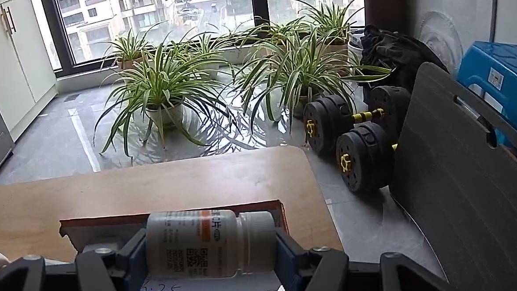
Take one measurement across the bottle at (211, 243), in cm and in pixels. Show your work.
Actual span ≈ 4.7 cm
Endpoints: (145, 245), (276, 242)
Span in pixels = sqrt((276 - 145)^2 + (245 - 242)^2) = 131 px
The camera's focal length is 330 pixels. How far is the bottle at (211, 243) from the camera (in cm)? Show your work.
Depth = focal length * actual span / span in pixels = 330 * 4.7 / 131 = 11.8 cm
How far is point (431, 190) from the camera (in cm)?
61.1
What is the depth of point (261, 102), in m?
1.150
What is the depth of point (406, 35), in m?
1.020
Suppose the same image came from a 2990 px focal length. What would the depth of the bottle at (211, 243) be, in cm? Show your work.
Depth = focal length * actual span / span in pixels = 2990 * 4.7 / 131 = 107.3 cm
